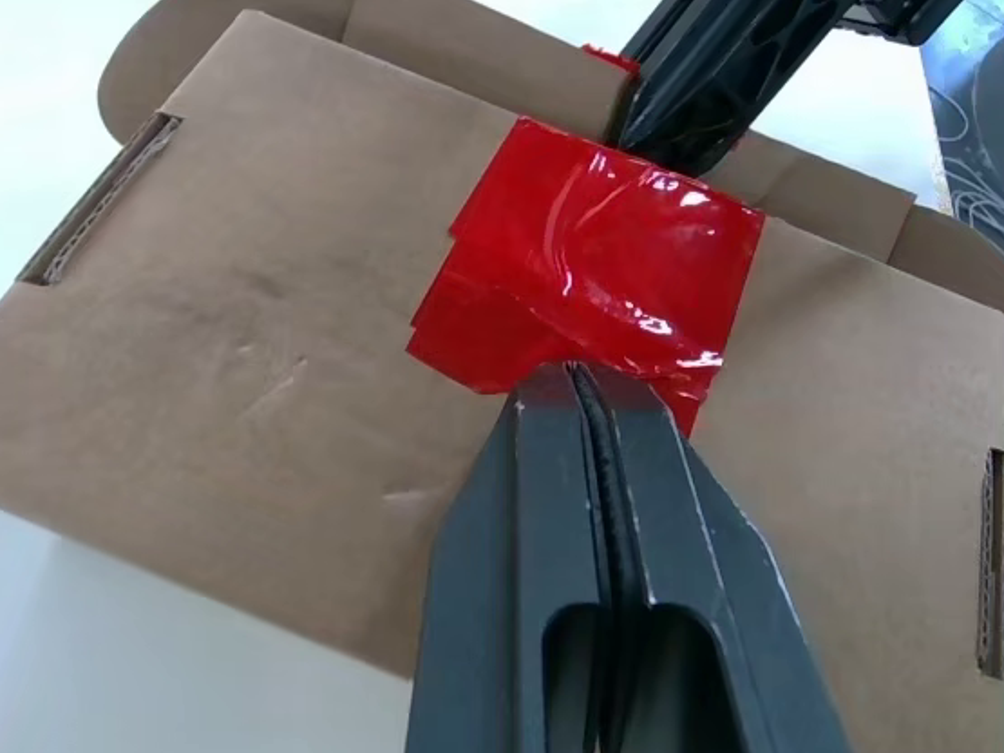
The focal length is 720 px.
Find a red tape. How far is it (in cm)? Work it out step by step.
Pixel: (590, 274)
Edges: (451, 235), (727, 339)
Size in the image = sqrt((727 - 451)^2 + (339 - 235)^2) = 295 px
Actual size: about 4.7 cm
Depth = focal length * actual size / size in the image = 720 * 4.7 / 295 = 11.5 cm
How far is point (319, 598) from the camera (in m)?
0.087
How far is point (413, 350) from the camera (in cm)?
10.4
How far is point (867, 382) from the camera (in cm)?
11.4
